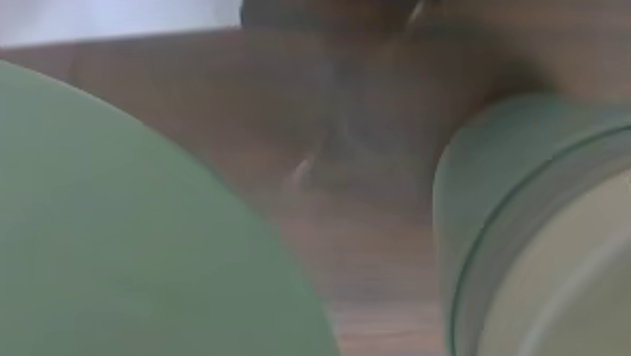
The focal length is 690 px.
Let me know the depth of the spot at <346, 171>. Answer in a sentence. From where the picture was taken, the spot at <346, 171> is about 21.7cm away.
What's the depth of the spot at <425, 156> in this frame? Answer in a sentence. The range from the camera to the spot at <425, 156> is 21.5cm.
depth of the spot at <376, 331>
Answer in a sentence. The camera is separated from the spot at <376, 331> by 23.2cm.
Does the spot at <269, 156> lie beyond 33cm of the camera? No
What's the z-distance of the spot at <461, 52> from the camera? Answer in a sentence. The spot at <461, 52> appears at a camera distance of 20.5cm.
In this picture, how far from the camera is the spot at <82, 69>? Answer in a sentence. The depth of the spot at <82, 69> is 20.9cm.
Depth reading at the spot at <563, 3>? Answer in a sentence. The spot at <563, 3> is at a depth of 20.1cm.
